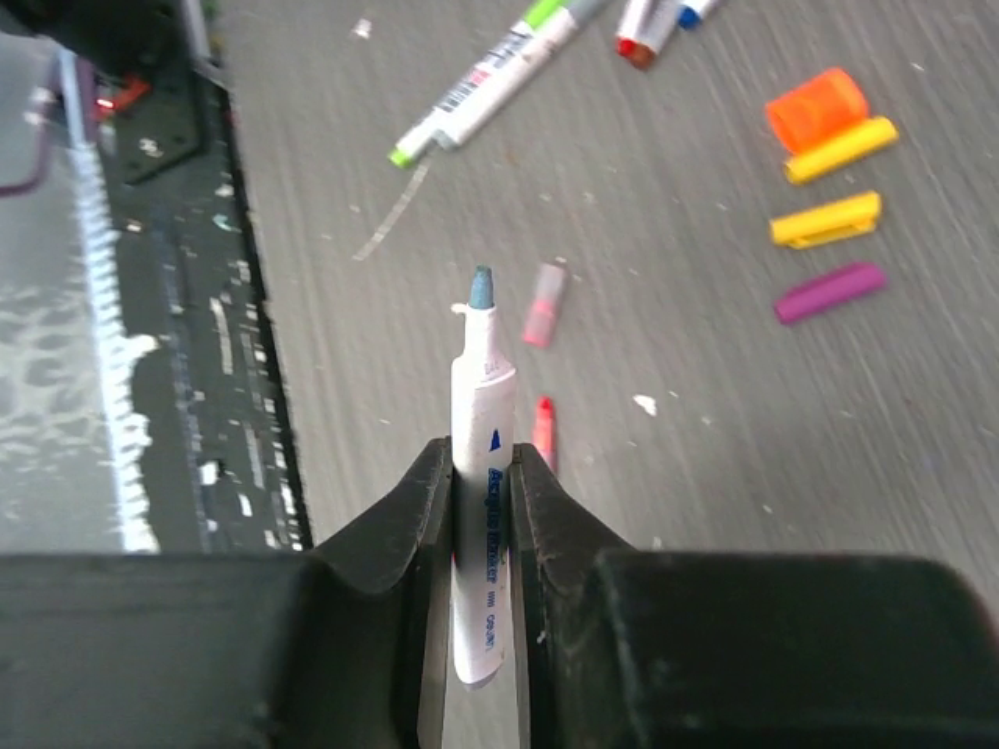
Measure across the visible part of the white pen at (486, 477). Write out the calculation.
Physical size: about 1.0 cm
Opposite edges: (456, 477), (508, 477)
Size in pixels = 508 - 456 = 52 px
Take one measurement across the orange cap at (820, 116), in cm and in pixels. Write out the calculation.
Physical size: about 2.7 cm
Opposite edges: (802, 84), (831, 136)
Size in pixels = sqrt((831 - 802)^2 + (136 - 84)^2) = 60 px
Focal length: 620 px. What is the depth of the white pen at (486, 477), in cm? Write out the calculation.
Depth = focal length * physical size / size in pixels = 620 * 1.0 / 52 = 11.9 cm
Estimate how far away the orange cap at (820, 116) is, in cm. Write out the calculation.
Depth = focal length * physical size / size in pixels = 620 * 2.7 / 60 = 27.9 cm
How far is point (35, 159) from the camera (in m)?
0.449
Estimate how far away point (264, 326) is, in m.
0.364
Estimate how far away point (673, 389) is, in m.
0.279
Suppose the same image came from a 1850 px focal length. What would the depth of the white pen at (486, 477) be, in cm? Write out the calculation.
Depth = focal length * physical size / size in pixels = 1850 * 1.0 / 52 = 35.6 cm
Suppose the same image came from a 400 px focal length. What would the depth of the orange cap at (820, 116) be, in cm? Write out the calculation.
Depth = focal length * physical size / size in pixels = 400 * 2.7 / 60 = 18.0 cm
